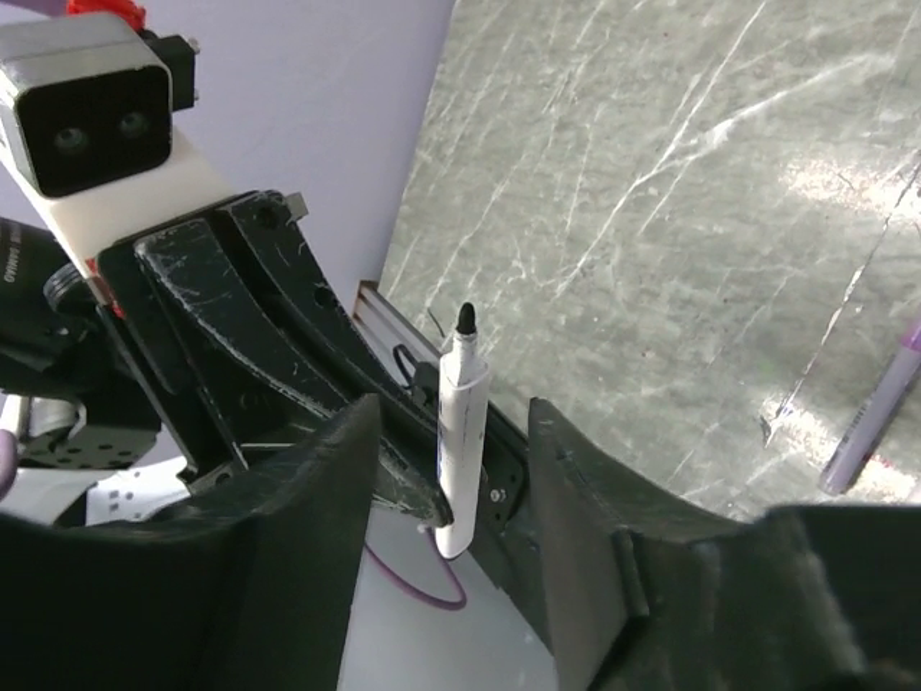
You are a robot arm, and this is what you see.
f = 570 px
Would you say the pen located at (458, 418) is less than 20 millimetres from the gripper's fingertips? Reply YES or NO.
YES
